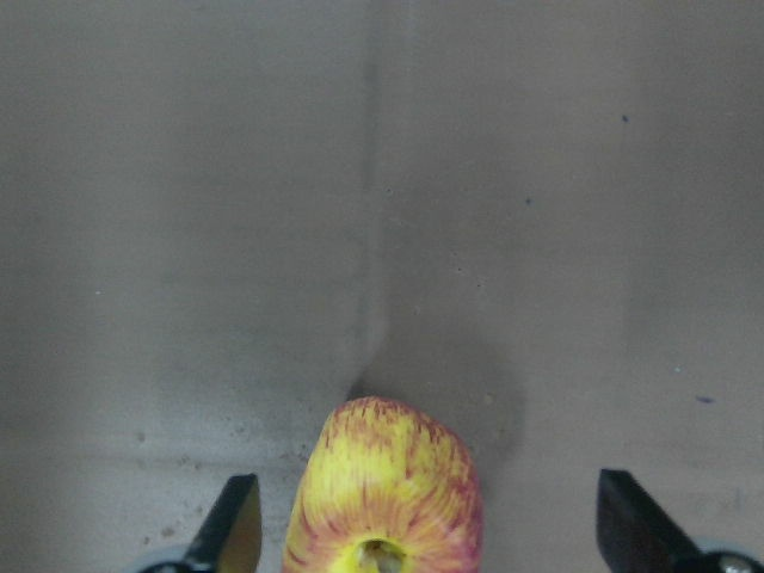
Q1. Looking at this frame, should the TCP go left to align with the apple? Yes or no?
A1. Yes.

